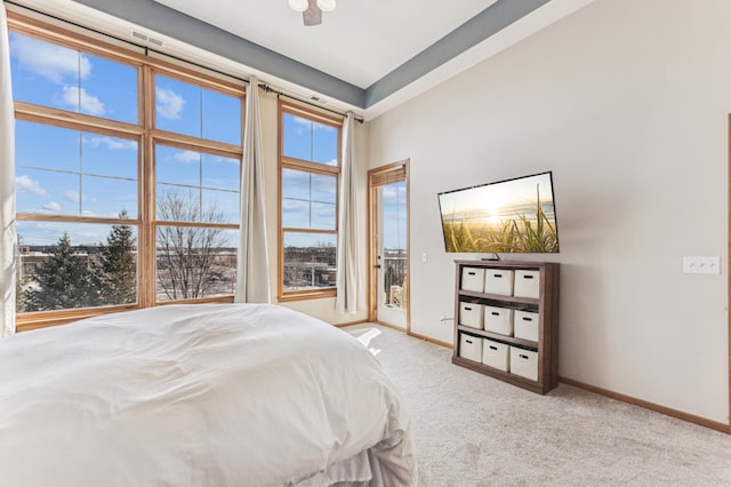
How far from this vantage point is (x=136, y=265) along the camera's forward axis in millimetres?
3162

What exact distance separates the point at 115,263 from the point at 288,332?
2.61 m

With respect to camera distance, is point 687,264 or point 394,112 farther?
point 394,112

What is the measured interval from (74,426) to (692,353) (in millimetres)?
3273

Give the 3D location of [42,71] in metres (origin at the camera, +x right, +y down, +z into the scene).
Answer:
(-2.82, -1.50, 2.76)

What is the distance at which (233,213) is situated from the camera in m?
3.75

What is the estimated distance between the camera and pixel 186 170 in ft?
11.4

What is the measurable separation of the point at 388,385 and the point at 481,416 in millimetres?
1254

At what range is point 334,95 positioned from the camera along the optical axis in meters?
4.22

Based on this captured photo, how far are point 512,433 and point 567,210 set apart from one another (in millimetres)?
1871

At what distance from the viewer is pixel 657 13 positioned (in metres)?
2.29

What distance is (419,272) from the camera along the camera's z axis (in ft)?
13.5

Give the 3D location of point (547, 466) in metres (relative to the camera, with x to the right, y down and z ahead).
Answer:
(0.99, 1.21, 1.70)

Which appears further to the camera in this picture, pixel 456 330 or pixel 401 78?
pixel 401 78

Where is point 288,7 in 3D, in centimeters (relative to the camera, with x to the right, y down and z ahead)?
(-73, -225, 300)

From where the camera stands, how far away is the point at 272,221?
4000 millimetres

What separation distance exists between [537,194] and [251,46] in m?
3.38

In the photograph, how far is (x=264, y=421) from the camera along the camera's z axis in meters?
1.02

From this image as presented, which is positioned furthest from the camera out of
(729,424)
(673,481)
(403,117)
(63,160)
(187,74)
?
(403,117)

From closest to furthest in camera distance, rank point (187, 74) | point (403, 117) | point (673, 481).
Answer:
1. point (673, 481)
2. point (187, 74)
3. point (403, 117)

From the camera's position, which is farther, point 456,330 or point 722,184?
point 456,330

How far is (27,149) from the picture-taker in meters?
2.72

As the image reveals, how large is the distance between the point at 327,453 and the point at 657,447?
2058mm
